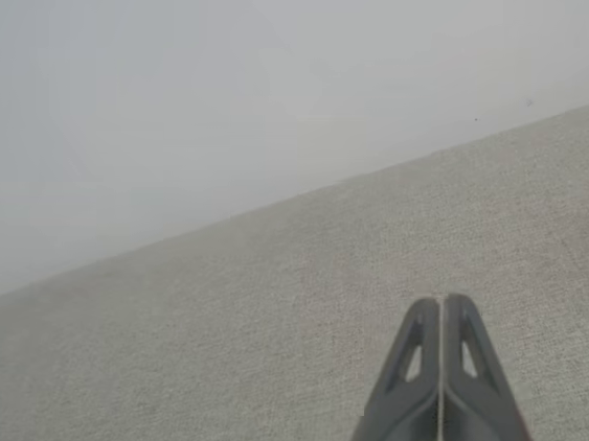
Along the camera's viewing axis, point (x=135, y=215) is 73.3 cm out.
Along the camera's viewing axis, point (x=85, y=407) is 34.4 cm out.
Along the camera's viewing axis, point (x=213, y=407) is 28.6 cm out.
Along the camera's viewing axis, point (x=307, y=257) is 37.3 cm out.
Along the camera's viewing axis, point (x=325, y=333) is 29.1 cm out.
